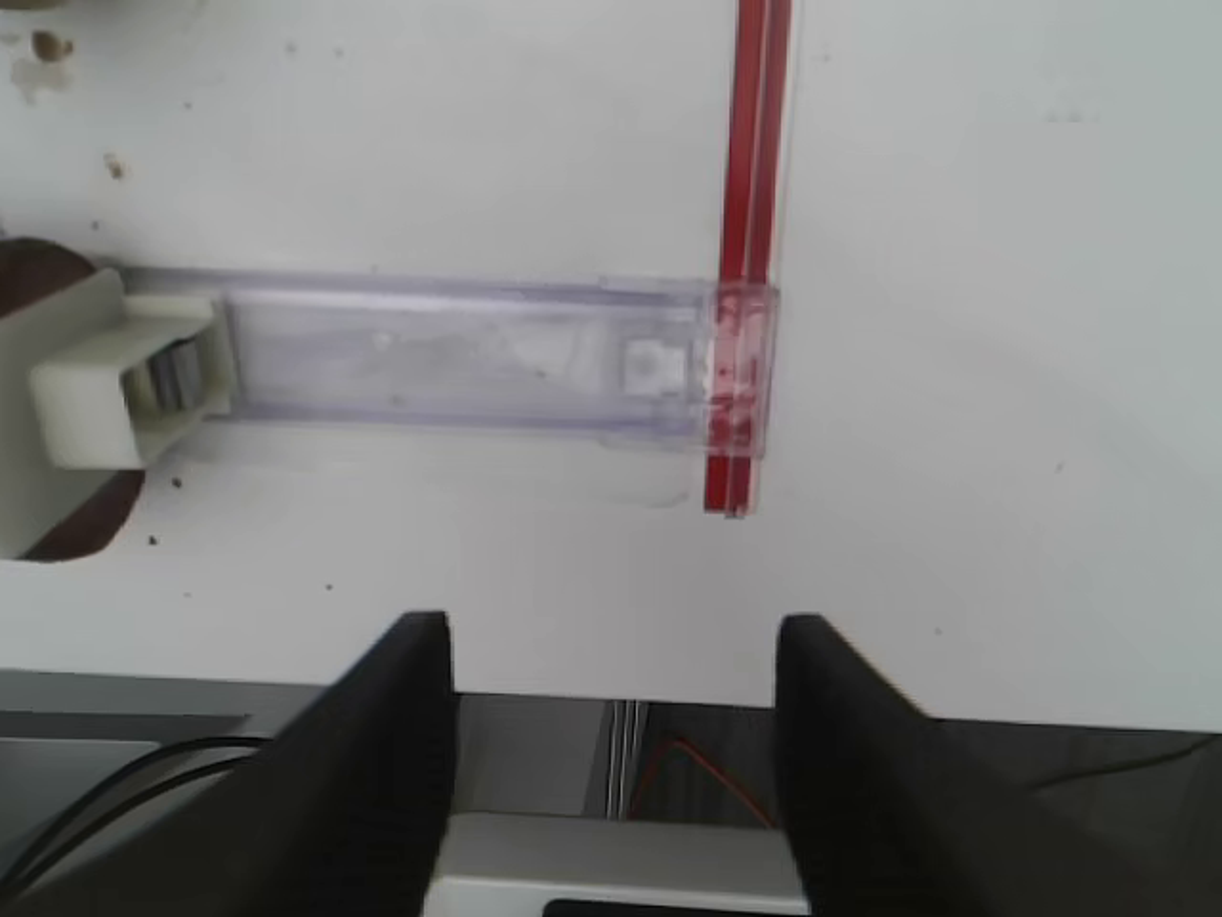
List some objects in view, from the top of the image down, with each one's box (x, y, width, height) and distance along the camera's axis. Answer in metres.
1. brown round object: [31, 31, 43, 32], 0.182 m
2. brown round object: [0, 239, 145, 323], 0.167 m
3. clear plastic case: [126, 271, 651, 186], 0.202 m
4. white plastic part: [31, 296, 204, 174], 0.164 m
5. white plastic part: [424, 814, 386, 103], 0.233 m

